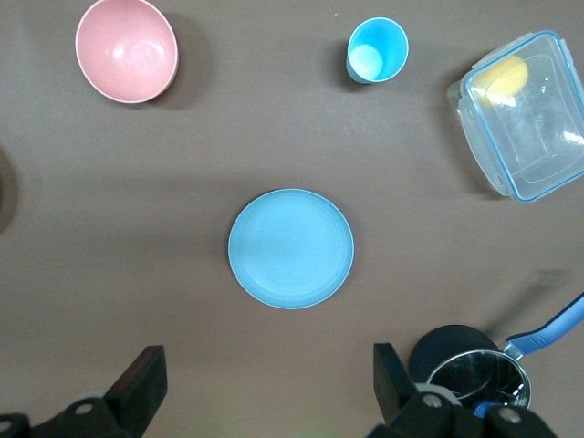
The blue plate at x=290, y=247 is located 415 mm from the end effector's fingertips.
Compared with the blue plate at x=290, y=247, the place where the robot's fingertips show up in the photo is lower.
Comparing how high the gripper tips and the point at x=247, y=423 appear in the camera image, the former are higher.
